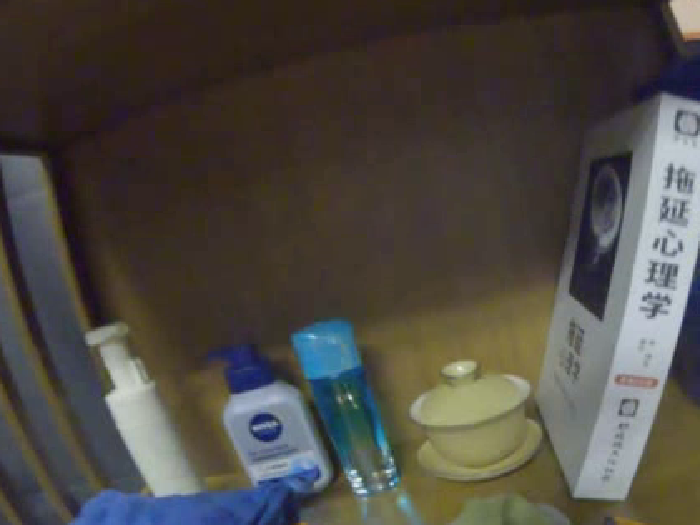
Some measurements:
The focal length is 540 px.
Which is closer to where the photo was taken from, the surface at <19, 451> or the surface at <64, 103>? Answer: The surface at <19, 451>.
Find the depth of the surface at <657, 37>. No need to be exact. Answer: 14 inches.
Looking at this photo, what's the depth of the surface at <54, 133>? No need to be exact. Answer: 16 inches.
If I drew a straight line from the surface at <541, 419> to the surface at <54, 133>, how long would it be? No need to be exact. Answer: 19 inches.
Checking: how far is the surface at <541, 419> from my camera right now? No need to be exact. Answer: 15 inches.
